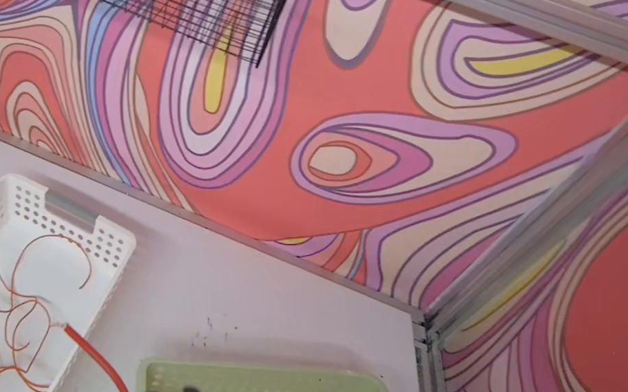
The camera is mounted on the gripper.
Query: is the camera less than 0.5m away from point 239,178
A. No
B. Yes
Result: A
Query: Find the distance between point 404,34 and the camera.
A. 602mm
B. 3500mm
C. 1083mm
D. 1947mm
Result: A
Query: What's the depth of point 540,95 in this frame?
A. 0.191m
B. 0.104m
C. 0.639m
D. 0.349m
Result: C
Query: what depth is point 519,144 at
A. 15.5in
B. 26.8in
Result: B
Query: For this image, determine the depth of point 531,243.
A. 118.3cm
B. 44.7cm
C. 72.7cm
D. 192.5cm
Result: C
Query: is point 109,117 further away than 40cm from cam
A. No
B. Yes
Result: B
